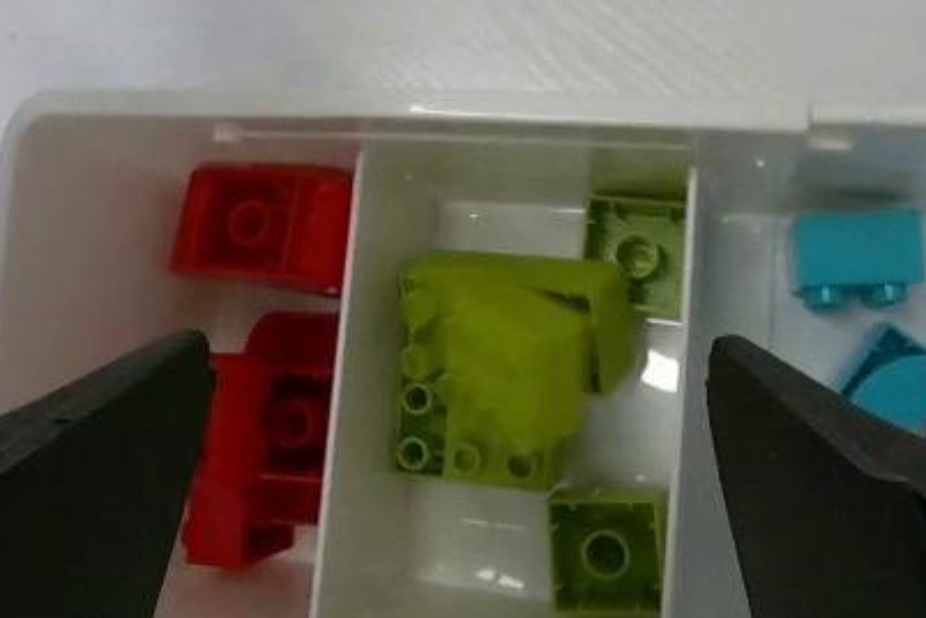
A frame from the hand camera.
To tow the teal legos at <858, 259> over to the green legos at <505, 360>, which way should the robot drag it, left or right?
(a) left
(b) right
(a)
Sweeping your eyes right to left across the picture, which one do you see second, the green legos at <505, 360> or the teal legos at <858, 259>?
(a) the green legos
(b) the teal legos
(a)
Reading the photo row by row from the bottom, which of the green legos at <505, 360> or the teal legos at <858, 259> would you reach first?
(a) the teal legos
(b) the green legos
(b)
